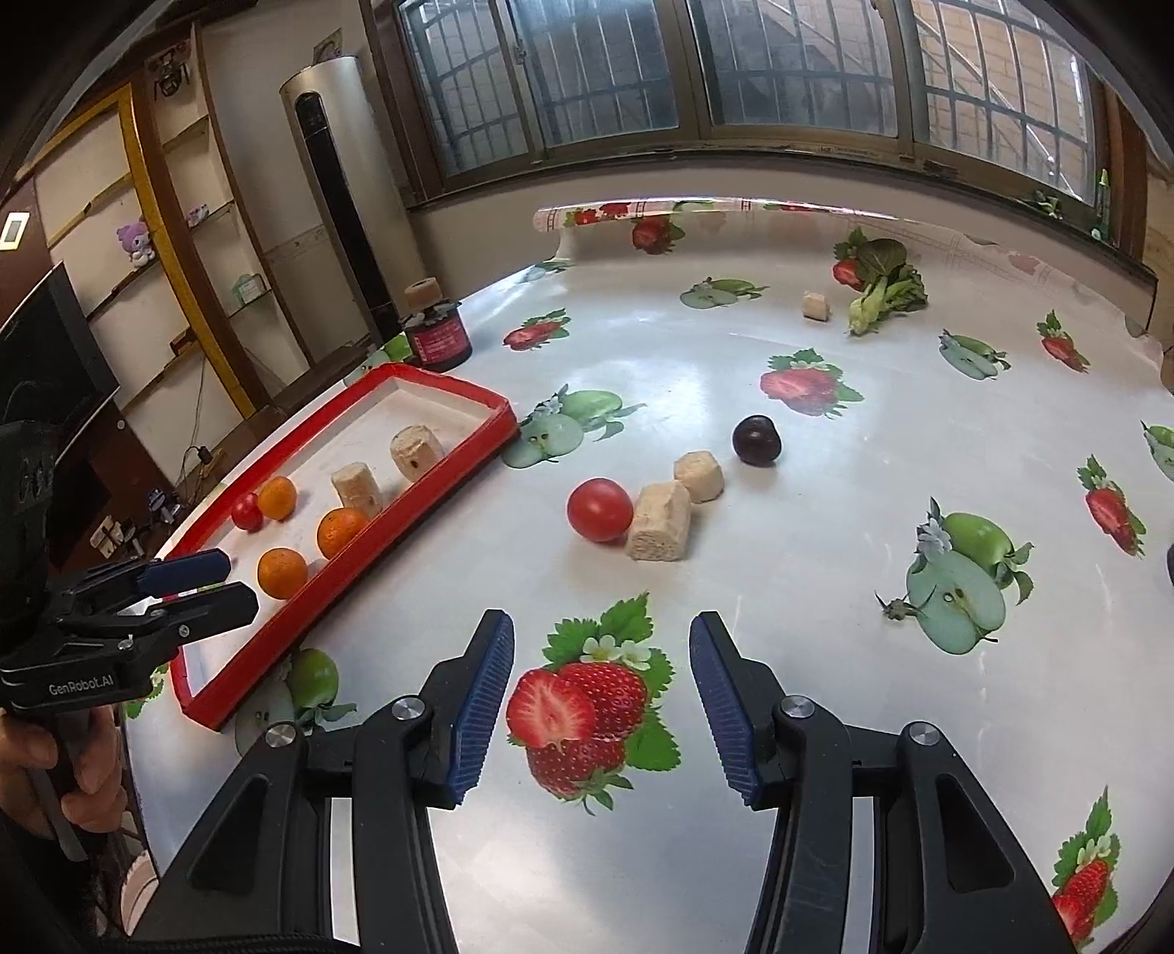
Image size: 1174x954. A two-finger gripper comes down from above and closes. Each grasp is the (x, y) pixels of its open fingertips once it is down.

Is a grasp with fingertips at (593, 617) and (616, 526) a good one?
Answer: No

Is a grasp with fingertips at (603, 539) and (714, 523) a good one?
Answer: Yes

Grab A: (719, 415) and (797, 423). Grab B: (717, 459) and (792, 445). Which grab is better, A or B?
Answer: B

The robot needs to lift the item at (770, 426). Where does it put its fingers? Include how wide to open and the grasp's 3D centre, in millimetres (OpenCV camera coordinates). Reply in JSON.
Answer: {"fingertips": [[714, 449], [799, 456]], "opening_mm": 50, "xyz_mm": [90, -30, 245]}

